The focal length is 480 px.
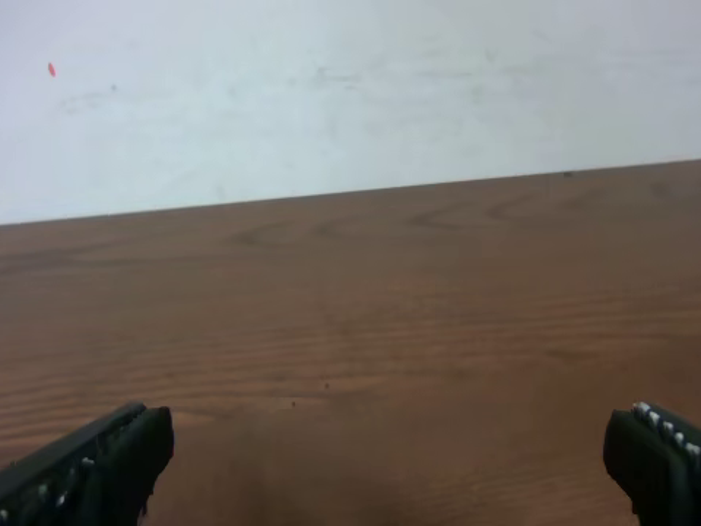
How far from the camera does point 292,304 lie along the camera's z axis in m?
0.421

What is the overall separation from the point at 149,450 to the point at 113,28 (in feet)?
1.739

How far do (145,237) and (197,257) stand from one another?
0.282ft

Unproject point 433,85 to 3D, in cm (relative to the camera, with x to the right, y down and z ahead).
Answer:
(10.1, -21.6, 57.1)

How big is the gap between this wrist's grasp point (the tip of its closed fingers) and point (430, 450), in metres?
0.212

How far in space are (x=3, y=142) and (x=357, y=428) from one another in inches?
20.07

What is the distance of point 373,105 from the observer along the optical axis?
0.574 m

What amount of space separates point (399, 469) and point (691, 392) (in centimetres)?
21.3

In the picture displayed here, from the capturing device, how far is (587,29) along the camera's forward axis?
561mm

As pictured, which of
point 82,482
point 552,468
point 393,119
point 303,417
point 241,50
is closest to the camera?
point 82,482

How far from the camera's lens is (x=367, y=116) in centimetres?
57.9

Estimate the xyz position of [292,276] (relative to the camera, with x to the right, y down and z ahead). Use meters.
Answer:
(-0.054, 0.013, 0.460)

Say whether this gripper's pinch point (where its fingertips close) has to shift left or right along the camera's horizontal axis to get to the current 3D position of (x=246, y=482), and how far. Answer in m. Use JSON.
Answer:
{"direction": "left", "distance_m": 0.067}

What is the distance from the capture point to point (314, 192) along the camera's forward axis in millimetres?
619

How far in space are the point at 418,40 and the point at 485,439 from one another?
0.447 metres

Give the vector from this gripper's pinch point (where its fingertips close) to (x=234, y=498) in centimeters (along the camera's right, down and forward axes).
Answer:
(-7.2, 9.8, 17.5)

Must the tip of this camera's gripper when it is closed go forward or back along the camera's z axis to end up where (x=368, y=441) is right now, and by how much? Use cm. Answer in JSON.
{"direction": "forward", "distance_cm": 20.0}

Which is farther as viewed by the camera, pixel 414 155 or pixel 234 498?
pixel 414 155

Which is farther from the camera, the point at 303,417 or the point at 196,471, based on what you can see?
the point at 303,417

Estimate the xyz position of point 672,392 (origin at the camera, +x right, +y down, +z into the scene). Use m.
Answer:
(0.224, 0.090, 0.309)

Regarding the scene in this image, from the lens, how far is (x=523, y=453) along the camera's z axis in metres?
0.279

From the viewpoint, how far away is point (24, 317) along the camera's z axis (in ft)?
1.399

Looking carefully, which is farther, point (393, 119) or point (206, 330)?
point (393, 119)

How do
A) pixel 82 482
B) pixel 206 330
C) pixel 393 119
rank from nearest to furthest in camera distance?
1. pixel 82 482
2. pixel 206 330
3. pixel 393 119

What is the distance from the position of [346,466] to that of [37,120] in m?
0.504

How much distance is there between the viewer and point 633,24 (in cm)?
56.4

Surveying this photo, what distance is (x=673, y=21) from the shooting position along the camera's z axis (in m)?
0.569
